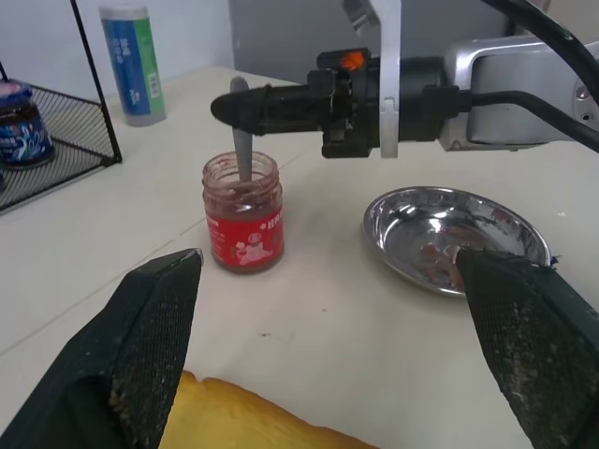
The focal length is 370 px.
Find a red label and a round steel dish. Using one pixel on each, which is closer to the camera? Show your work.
Red label: pixel (241, 243), depth ~ 25.9 cm
Round steel dish: pixel (416, 226), depth ~ 32.5 cm
Comparison: 25.9 < 32.5
Closer to the camera: red label
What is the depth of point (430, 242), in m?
0.312
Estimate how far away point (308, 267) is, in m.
0.290
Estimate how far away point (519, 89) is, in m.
0.173
